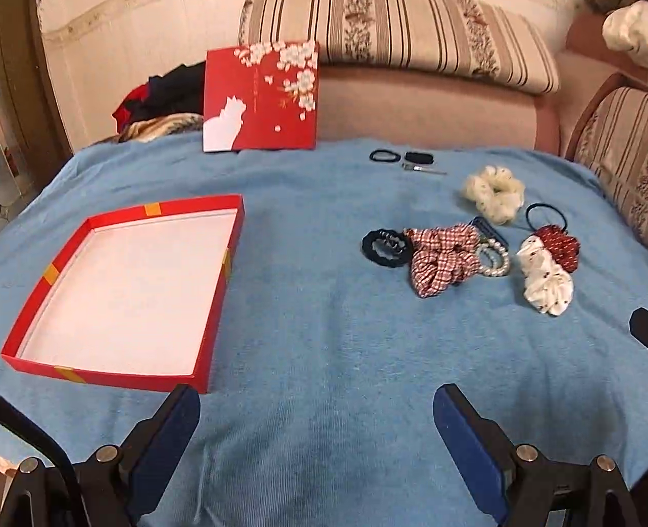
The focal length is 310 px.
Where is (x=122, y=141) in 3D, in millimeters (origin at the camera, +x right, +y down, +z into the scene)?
(-524, -339, 660)

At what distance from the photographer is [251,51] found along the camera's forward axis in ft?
1.687

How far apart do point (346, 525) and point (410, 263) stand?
262 millimetres

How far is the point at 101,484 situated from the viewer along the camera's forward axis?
0.047 m

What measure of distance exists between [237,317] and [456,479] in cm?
23.0

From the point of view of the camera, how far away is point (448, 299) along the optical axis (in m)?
0.297

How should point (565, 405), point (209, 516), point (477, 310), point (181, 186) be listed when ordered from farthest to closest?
1. point (181, 186)
2. point (477, 310)
3. point (565, 405)
4. point (209, 516)

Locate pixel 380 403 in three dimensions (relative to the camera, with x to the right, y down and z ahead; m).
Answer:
(0.043, 0.102, 0.213)

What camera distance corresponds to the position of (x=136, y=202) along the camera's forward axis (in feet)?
1.458

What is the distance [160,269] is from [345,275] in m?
0.205

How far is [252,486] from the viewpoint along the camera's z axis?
0.167m

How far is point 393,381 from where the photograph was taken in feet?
0.747

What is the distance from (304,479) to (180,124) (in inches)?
30.61

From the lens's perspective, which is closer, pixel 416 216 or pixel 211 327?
pixel 211 327

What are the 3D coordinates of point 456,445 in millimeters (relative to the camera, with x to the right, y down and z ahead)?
(44, 58, 83)

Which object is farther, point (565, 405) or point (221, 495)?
point (565, 405)

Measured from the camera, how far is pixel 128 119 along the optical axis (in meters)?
0.738

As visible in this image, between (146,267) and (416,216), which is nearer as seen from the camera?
(146,267)

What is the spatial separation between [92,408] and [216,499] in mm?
139

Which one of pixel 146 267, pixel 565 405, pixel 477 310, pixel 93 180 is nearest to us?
pixel 565 405

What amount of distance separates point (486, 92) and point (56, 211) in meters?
0.972

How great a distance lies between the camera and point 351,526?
5.83 inches

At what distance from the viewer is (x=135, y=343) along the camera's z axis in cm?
24.6
